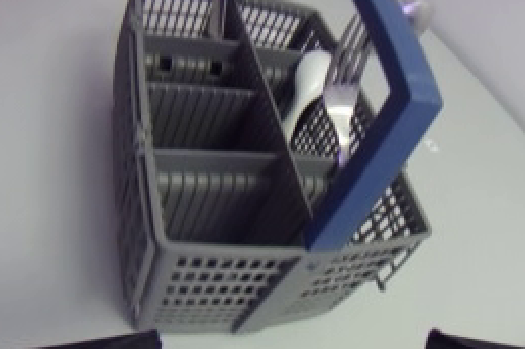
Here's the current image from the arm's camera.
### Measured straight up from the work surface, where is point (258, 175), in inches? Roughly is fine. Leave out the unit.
4

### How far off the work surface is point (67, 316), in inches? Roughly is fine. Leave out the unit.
0

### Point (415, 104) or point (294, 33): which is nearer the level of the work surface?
point (294, 33)

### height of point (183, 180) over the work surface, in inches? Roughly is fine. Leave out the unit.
4

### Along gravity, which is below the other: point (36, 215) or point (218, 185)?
point (36, 215)

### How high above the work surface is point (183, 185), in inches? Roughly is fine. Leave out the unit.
4

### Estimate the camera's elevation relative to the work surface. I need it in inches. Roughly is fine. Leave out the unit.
11

